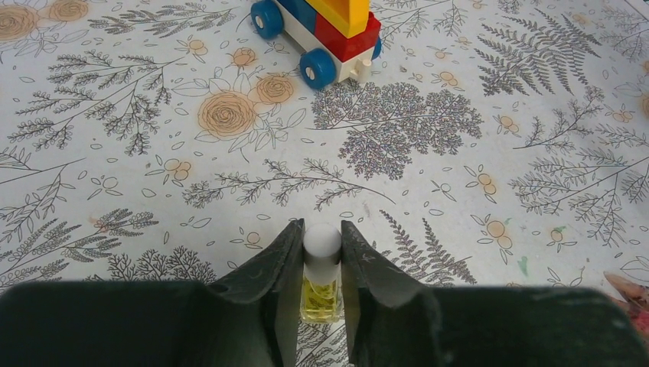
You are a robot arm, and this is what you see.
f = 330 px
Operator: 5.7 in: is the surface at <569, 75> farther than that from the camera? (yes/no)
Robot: Yes.
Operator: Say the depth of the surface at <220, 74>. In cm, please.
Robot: About 24.5 cm.
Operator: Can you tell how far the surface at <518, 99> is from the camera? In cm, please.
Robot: About 26.9 cm.
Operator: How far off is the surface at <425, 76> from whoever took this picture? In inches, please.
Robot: About 10.6 in.
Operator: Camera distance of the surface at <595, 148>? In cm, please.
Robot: About 25.6 cm.
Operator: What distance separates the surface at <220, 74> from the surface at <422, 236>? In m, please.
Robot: About 0.185 m.
